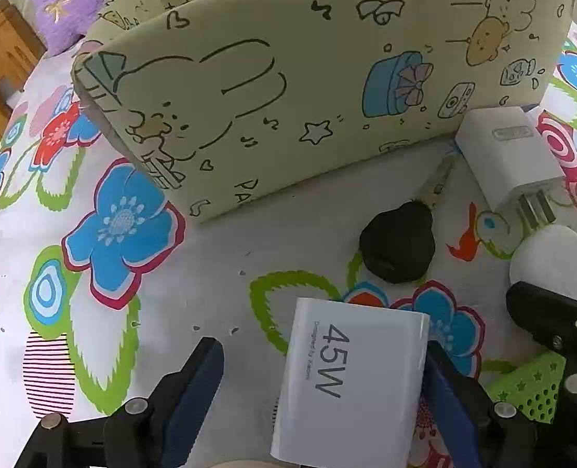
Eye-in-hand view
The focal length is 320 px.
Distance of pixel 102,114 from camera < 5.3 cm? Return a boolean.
false

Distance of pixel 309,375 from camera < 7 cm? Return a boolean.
false

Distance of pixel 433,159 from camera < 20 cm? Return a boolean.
true

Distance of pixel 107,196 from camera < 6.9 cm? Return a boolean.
false

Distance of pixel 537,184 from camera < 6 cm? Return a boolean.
false

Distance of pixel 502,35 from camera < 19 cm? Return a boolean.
true

